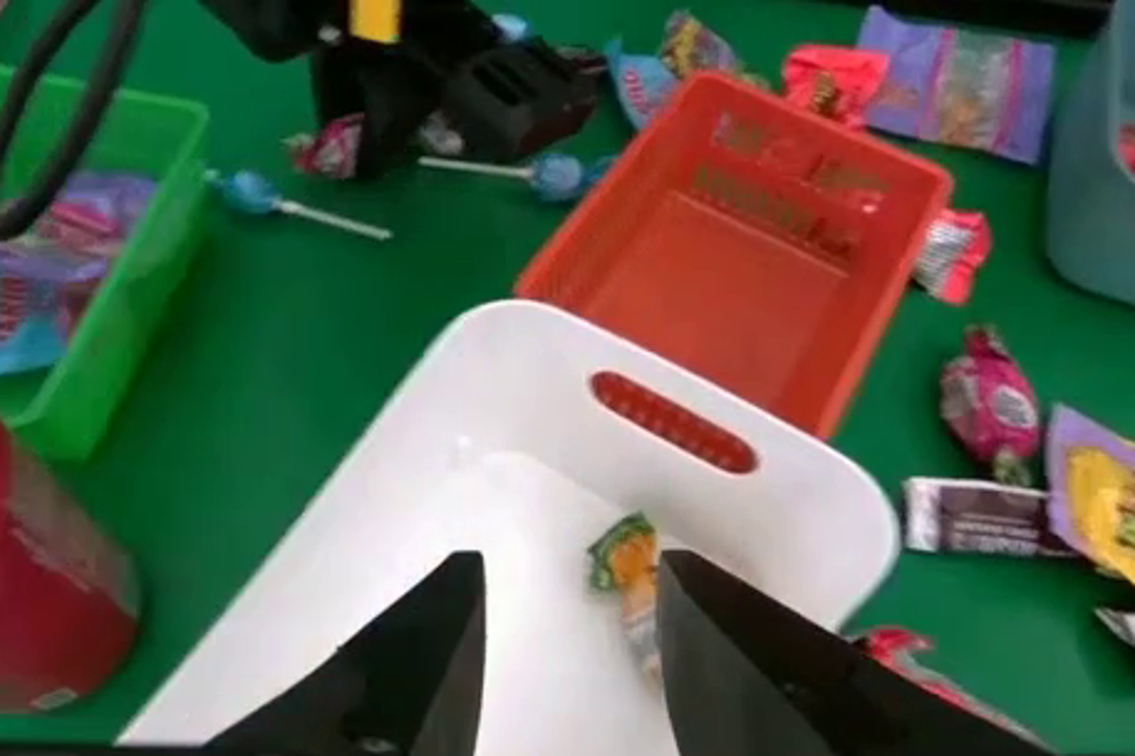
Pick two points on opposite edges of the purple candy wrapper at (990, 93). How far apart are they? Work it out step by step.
True size ~ 7.9 cm
Endpoints: (889, 71), (1049, 106)
Size in pixels = sqrt((1049 - 889)**2 + (106 - 71)**2) = 164 px
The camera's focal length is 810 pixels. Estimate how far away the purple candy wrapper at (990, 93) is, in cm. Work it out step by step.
Distance from the camera = focal length * true size / size in pixels = 810 * 7.9 / 164 = 39.0 cm
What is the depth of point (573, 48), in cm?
41.6
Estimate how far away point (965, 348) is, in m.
0.327
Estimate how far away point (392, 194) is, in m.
0.370
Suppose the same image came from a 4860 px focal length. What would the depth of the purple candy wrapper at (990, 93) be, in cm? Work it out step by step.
Distance from the camera = focal length * true size / size in pixels = 4860 * 7.9 / 164 = 234.1 cm
